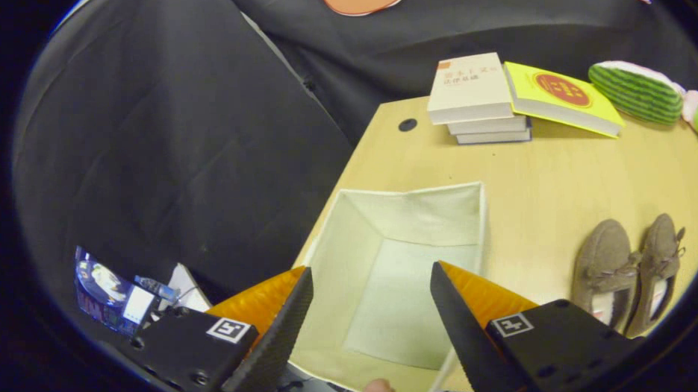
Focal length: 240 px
[INFO] yellow book (x, y): x=561, y=97
[INFO] point x=419, y=341/point x=408, y=70 closer to camera: Point x=419, y=341
[INFO] the wooden table at x=554, y=175 depth (from camera): 13 inches
[INFO] distance from the cream fabric storage box at x=404, y=206 to point x=510, y=274: 8 inches
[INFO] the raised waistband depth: Can't see any raised waistband
